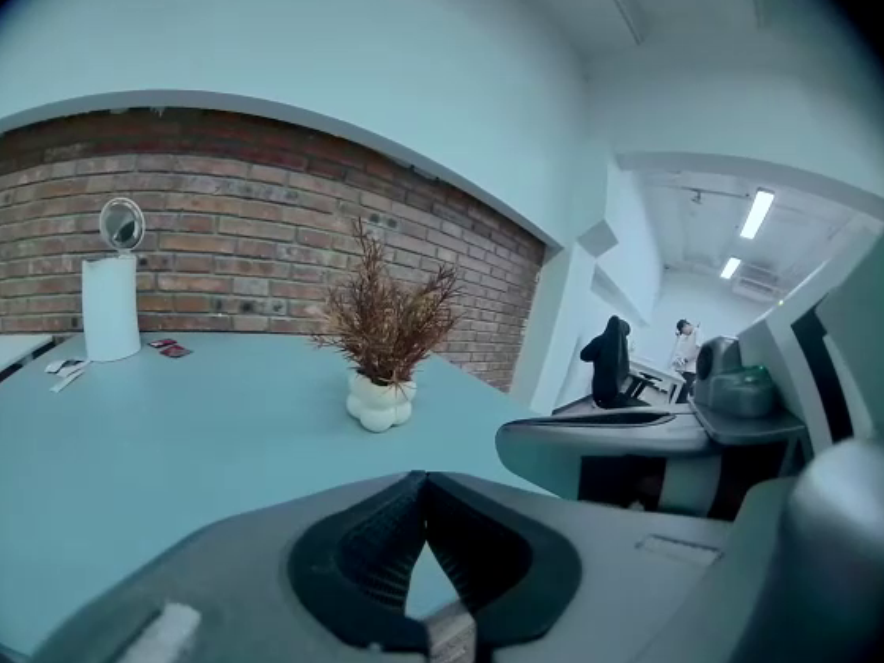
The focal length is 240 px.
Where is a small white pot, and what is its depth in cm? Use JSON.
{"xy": [380, 409], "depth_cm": 33.0}
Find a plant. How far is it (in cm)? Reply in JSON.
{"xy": [383, 325], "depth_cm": 28.3}
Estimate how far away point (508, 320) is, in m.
1.332
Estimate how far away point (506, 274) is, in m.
1.204
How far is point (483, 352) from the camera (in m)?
1.292
